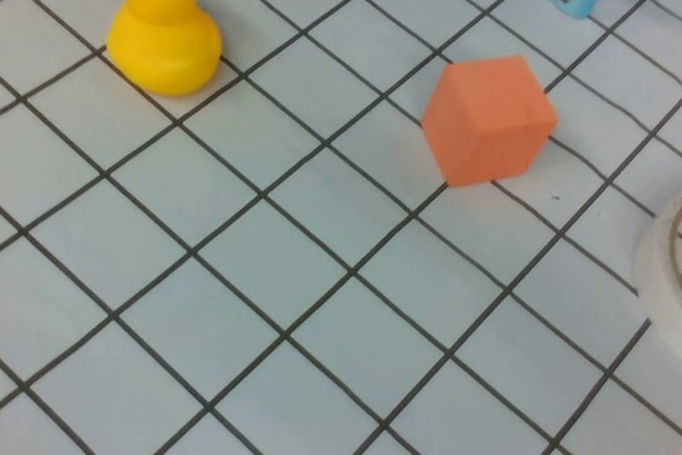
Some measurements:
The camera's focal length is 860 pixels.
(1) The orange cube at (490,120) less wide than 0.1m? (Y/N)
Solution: Y
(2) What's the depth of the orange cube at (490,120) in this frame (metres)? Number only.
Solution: 0.345
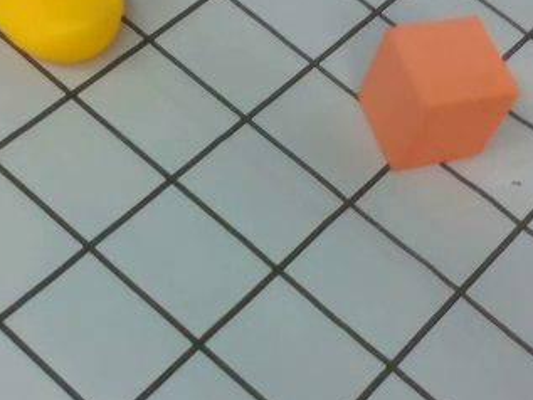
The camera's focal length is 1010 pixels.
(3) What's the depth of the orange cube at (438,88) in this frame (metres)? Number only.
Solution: 0.347
